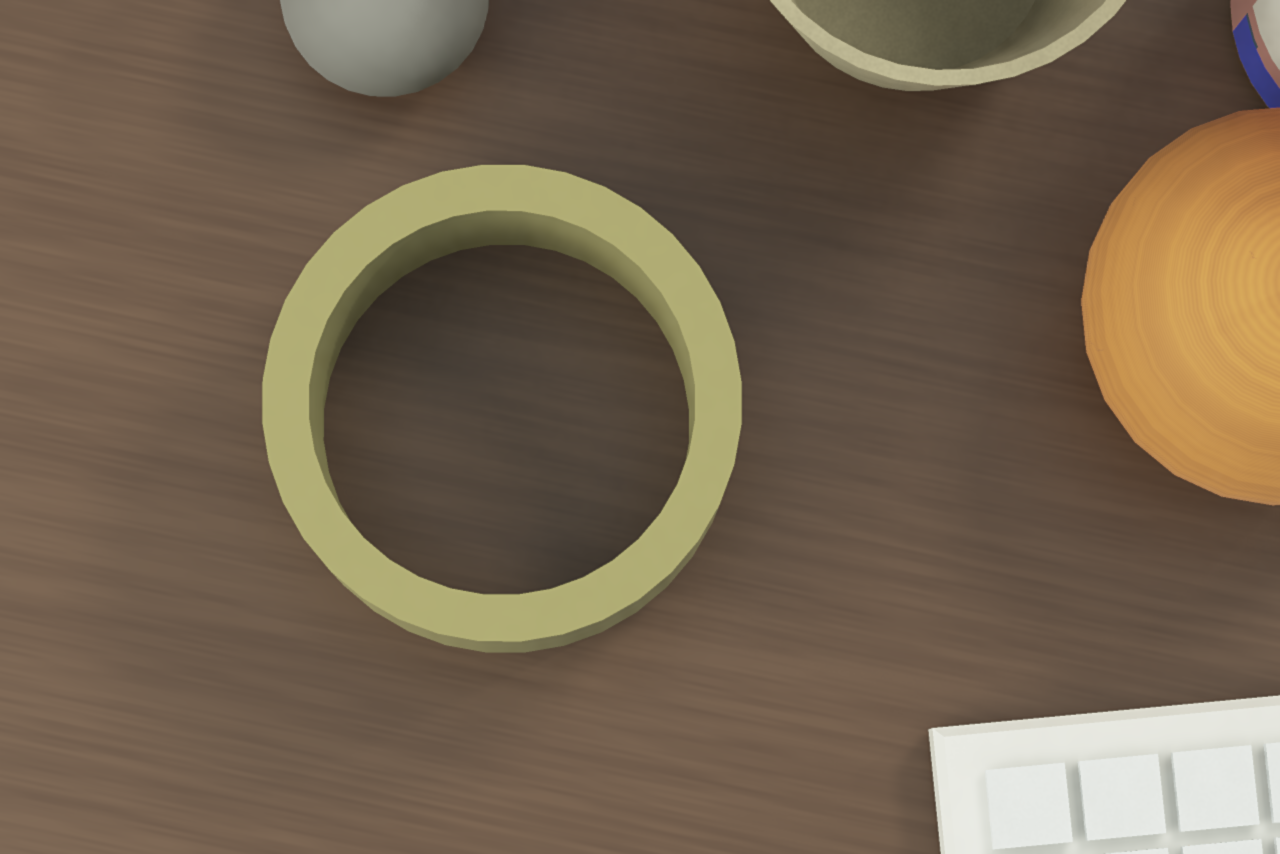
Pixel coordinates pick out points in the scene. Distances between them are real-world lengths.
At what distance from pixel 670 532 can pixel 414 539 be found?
2.79 inches

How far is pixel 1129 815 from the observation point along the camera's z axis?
86.3cm

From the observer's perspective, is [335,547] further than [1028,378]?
No

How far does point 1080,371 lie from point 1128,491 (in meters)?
0.027

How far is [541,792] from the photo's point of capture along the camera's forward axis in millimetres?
879

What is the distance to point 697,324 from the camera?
84.1cm

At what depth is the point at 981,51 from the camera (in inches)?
35.10

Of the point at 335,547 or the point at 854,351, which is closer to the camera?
the point at 335,547

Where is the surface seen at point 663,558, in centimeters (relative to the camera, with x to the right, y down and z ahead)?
(0.5, 2.6, 83.6)

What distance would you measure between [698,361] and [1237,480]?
4.26 inches

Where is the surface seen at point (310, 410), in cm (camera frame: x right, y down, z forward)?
(-6.5, -0.3, 84.3)

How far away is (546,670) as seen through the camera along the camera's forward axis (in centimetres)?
88.2

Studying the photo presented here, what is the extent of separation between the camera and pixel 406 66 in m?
0.861

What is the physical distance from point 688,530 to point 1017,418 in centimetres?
8.9

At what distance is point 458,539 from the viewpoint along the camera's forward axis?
884 millimetres

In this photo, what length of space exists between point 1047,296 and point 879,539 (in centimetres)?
6.2

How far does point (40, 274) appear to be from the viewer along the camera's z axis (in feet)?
2.915

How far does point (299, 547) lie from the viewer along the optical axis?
884 mm

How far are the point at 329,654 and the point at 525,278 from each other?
88mm

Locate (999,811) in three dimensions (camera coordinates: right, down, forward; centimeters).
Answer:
(7.3, 7.8, 86.3)
